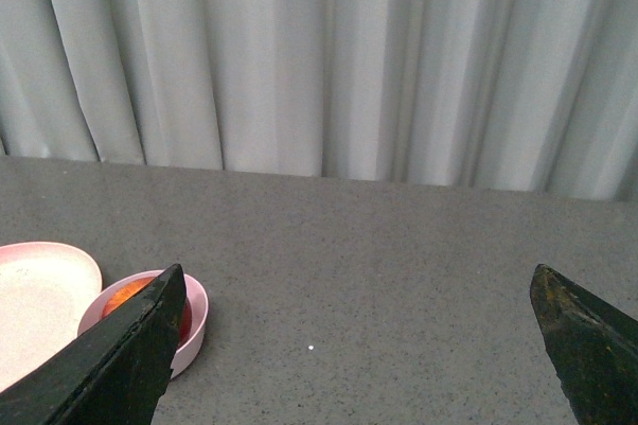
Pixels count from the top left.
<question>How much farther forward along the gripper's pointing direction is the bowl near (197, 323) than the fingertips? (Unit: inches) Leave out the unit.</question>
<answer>8.4</answer>
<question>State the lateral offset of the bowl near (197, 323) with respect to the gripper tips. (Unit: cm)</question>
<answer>left 12.5</answer>
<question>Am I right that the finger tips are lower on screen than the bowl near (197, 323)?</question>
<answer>no</answer>
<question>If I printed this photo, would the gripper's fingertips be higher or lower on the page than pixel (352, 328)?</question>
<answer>higher</answer>
